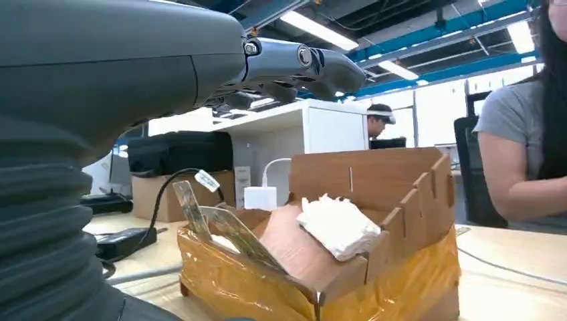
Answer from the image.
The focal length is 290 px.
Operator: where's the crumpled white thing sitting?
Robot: it's in the open cardboard box on the desk.
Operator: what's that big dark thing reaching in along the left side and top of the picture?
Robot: it's a dark robotic arm with a mechanical hand.
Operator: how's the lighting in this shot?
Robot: bright indoor light, clear enough
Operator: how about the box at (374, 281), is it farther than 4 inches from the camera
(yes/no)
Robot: Yes.
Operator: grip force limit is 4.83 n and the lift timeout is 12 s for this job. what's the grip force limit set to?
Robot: the grip force limit is 4.83 n.
